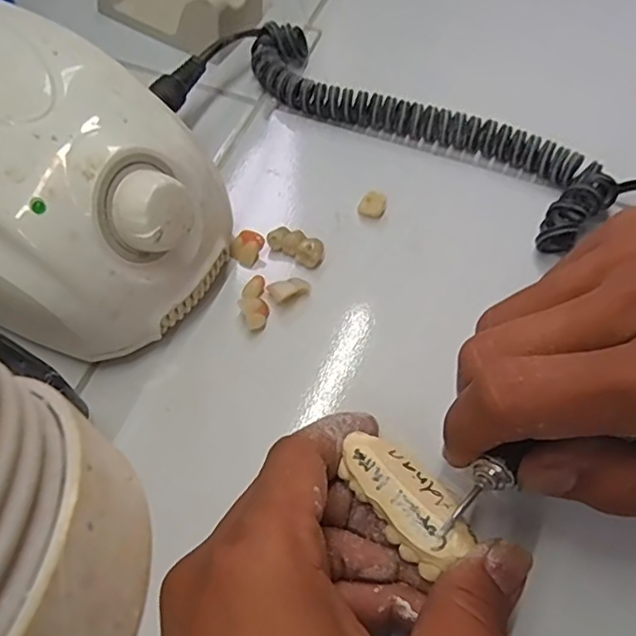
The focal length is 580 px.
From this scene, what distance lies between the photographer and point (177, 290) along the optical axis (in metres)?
0.235

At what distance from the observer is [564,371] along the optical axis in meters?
0.165

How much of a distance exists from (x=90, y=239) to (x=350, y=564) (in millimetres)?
145

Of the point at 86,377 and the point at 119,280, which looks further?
the point at 86,377

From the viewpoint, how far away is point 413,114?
310mm

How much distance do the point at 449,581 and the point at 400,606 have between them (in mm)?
23

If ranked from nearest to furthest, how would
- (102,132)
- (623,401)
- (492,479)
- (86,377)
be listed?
(623,401)
(492,479)
(102,132)
(86,377)

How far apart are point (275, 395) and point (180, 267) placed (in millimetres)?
65

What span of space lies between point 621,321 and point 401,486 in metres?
0.080

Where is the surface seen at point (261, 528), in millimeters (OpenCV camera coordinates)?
(-15, 56, 147)

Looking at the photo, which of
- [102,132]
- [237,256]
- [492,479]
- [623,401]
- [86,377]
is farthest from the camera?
[237,256]

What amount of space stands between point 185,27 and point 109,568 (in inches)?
13.23

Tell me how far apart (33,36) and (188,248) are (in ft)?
0.309

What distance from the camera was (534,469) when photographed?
0.597 ft

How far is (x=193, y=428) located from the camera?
231mm

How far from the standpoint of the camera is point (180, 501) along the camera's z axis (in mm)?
210

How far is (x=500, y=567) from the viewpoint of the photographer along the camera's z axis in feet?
0.571

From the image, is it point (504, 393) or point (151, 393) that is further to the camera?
point (151, 393)

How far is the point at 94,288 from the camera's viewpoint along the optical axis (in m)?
0.211

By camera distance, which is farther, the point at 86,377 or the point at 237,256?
the point at 237,256

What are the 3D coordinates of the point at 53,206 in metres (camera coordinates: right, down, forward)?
(-0.092, -0.038, 0.201)

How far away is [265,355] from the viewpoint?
0.251m

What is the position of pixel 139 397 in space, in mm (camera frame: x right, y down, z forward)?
(-75, 33, 235)
